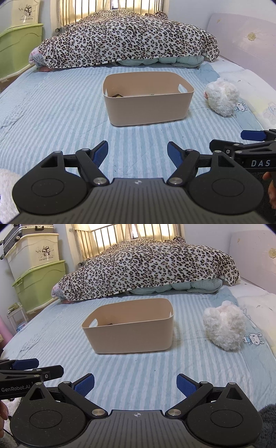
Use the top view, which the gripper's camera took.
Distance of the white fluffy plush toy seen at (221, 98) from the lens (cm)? 44.6
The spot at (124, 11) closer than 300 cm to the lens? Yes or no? yes
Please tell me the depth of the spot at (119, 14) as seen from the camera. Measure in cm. 112.3
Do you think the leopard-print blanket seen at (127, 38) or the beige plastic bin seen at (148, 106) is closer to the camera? beige plastic bin
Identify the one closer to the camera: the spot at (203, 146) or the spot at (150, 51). spot at (203, 146)
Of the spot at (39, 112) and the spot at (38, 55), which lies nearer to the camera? spot at (39, 112)
